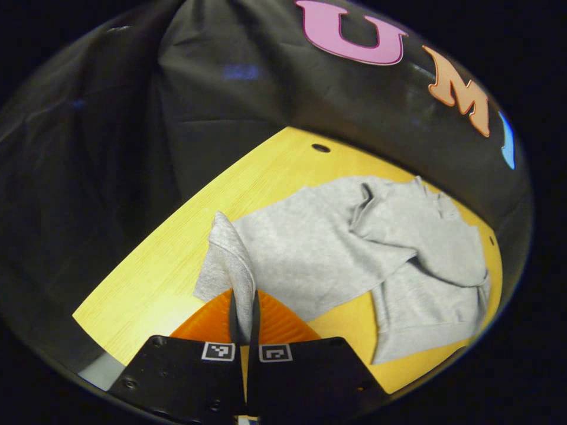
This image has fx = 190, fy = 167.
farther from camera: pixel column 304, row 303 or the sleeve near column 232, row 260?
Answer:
Pixel column 304, row 303
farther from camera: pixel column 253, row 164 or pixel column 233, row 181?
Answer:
Pixel column 253, row 164
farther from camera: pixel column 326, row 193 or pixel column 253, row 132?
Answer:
Pixel column 253, row 132
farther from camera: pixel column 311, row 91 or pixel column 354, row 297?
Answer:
Pixel column 311, row 91
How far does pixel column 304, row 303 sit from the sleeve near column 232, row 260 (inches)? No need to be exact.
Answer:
4 in
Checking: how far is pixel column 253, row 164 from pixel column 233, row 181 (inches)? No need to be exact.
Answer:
3 in
